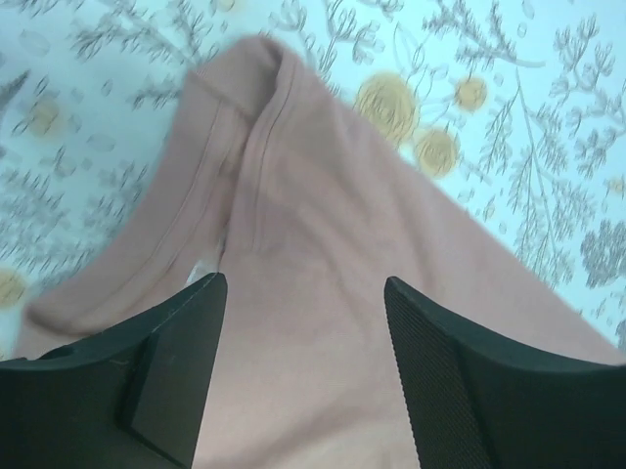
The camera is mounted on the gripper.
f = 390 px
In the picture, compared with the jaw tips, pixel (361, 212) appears higher.
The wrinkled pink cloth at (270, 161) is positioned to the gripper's left.
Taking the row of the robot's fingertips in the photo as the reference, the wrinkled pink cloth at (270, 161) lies above it.
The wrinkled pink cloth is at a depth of 19.6 centimetres.
